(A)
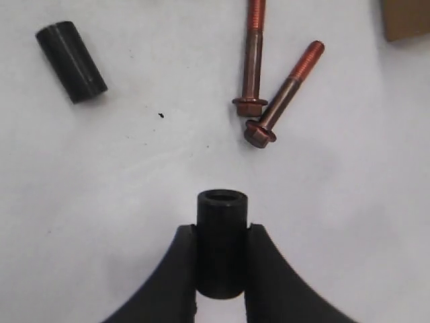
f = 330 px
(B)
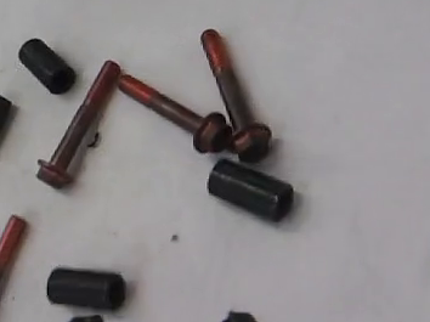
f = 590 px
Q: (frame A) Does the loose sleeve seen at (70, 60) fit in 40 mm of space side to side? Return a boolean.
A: True
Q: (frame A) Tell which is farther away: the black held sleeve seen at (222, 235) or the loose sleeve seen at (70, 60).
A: loose sleeve
